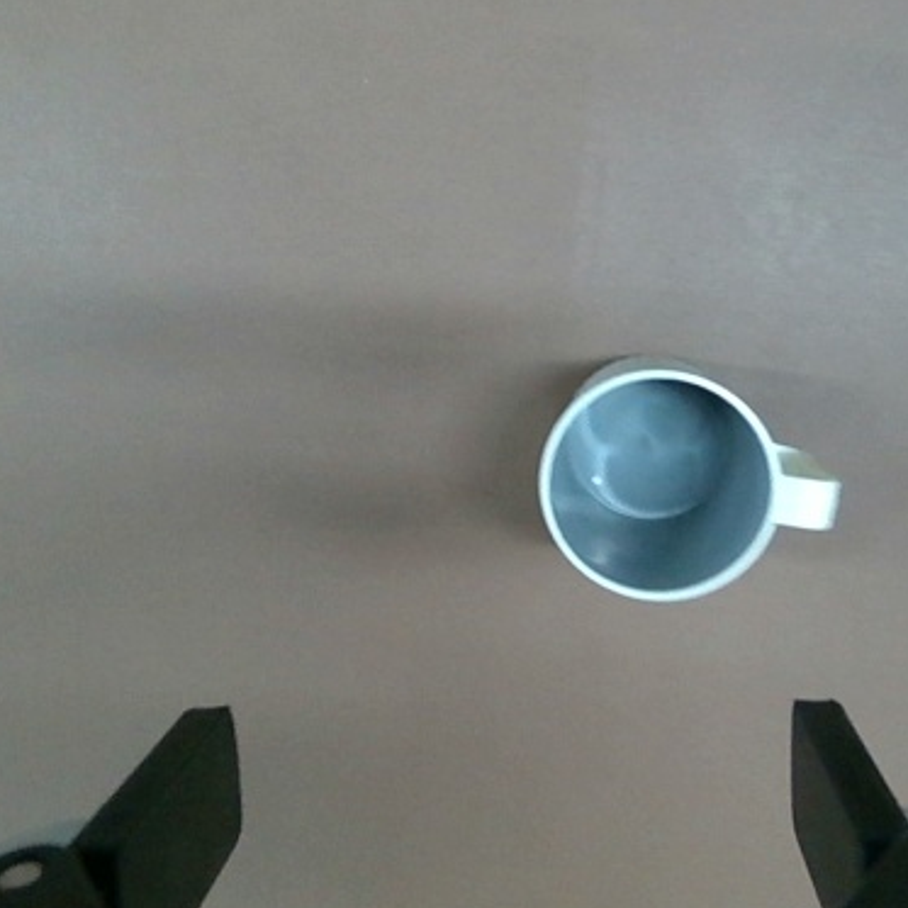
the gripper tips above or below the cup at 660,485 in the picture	below
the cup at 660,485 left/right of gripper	right
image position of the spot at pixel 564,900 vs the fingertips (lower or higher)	lower
